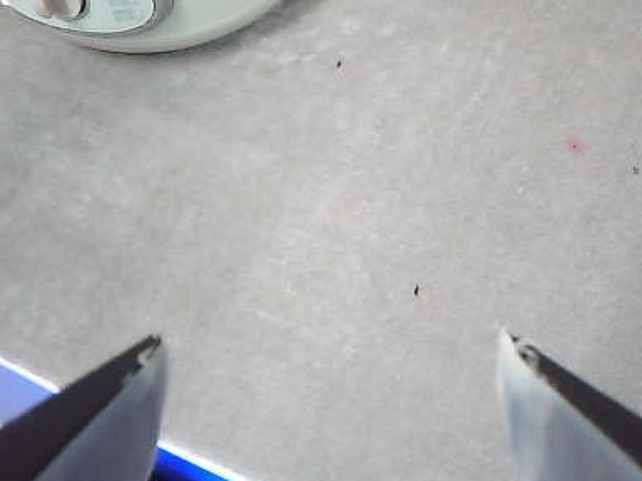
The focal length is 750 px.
- point column 243, row 445 distance from viewpoint: 394 mm.
- point column 433, row 221 depth value: 431 mm.
- measured depth of point column 281, row 229: 440 mm.
